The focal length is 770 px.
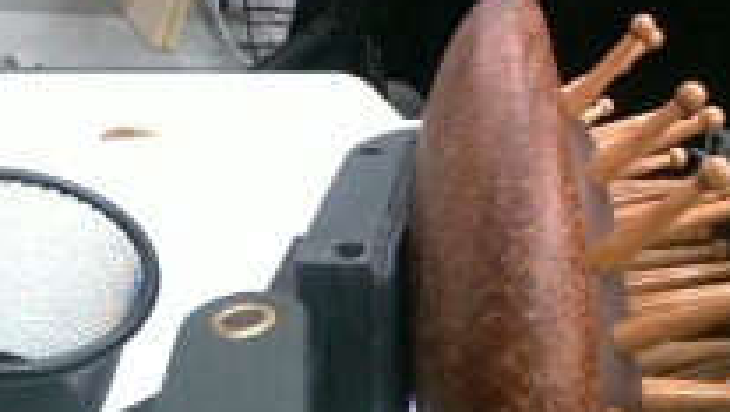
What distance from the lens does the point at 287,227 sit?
478 mm

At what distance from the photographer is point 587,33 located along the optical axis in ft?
4.50

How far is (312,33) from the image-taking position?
5.126ft

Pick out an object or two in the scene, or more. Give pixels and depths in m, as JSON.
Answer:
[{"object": "hairbrush", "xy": [506, 290], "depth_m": 0.069}]

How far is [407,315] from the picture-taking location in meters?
0.09

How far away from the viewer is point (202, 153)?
1.651ft

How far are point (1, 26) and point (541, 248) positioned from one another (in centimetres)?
174.3

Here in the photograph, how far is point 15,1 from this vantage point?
5.587ft

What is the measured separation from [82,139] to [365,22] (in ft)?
3.66

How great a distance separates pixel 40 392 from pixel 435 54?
1.43m

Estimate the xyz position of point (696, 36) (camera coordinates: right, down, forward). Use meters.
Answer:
(0.556, -0.283, 1.202)

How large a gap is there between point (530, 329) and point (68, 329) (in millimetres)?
240

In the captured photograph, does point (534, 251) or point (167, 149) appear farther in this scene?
point (167, 149)

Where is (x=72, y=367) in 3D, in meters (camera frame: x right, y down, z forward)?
(-0.082, 0.046, 0.238)

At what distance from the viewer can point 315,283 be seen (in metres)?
0.08

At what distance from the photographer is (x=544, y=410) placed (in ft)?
0.21

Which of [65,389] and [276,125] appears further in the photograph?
[276,125]

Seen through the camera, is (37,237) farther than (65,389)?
Yes
